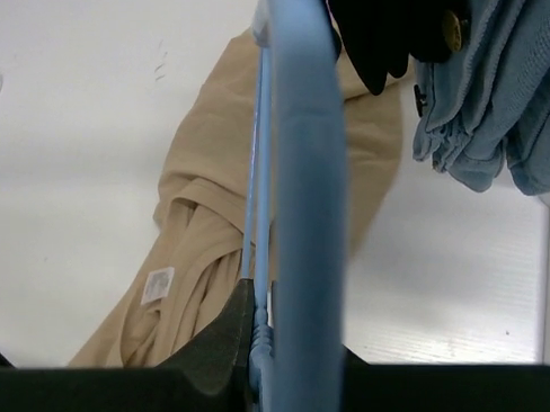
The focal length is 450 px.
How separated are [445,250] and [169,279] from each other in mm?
256

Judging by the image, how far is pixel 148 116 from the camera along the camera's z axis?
21.58 inches

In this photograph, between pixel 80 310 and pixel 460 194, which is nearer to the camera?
pixel 460 194

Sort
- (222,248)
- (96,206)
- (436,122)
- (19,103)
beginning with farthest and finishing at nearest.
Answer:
(19,103) > (96,206) > (222,248) > (436,122)

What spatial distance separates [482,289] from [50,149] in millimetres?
522

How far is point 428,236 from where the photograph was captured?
41.5 centimetres

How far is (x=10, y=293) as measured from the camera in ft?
1.605

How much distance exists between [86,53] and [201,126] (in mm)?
284

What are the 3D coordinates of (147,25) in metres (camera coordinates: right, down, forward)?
(-0.176, -0.248, 0.615)

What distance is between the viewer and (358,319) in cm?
39.8

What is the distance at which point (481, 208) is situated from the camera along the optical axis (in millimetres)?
415

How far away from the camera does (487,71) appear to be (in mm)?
158

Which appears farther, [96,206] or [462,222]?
[96,206]

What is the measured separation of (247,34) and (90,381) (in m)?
0.505

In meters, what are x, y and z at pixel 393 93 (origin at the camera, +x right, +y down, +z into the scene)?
(0.127, -0.120, 0.480)

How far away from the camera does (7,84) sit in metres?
0.630

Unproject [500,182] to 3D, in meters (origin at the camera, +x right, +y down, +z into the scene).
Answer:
(0.214, -0.022, 0.421)

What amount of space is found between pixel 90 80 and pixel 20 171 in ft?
0.494

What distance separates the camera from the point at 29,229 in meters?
0.519

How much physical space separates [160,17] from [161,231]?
1.110 feet

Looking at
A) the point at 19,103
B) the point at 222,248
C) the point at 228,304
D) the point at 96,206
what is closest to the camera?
the point at 228,304

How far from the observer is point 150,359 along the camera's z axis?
1.279 feet

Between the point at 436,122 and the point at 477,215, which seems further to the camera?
the point at 477,215
